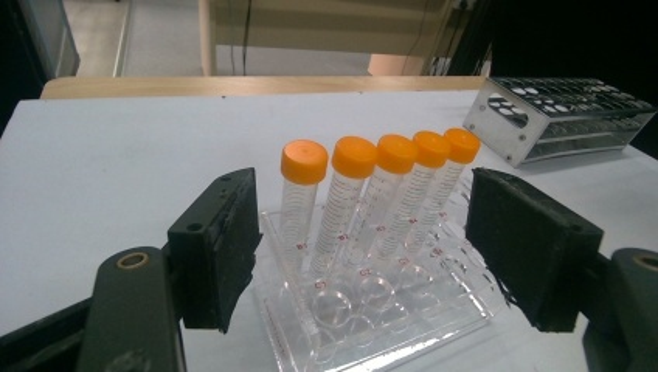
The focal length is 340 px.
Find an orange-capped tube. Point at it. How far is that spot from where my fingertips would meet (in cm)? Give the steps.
Where the fingertips would meet: pixel (358, 192), depth ≈ 11.2 cm
Orange-capped tube: pixel (304, 158), depth ≈ 14.8 cm
Ahead = object depth − fingertip depth = 14.8 − 11.2 = 3.6 cm
Right of the fingertips ≈ -2.0 cm
Down from the fingertips ≈ -1.4 cm
Distance = √(ahead² + right² + down²) = √(3.6² + (-2.0)² + (-1.4)²) = 4.3 cm
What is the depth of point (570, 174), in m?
0.43
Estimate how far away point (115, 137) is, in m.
0.32
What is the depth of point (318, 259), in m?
0.17
